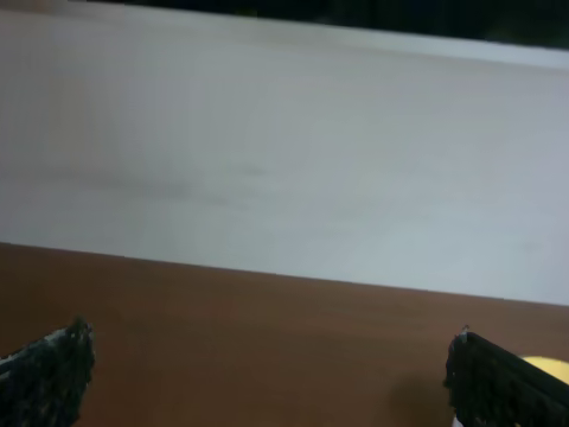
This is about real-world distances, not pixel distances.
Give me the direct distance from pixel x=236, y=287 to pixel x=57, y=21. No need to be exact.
460 millimetres
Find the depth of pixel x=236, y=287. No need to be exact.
589 millimetres
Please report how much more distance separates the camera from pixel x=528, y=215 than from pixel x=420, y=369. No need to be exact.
153 millimetres
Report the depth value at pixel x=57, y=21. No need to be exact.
533 millimetres
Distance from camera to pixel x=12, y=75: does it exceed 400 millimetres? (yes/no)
yes
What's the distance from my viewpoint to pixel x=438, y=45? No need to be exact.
527 millimetres
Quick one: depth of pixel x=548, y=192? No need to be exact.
593 millimetres
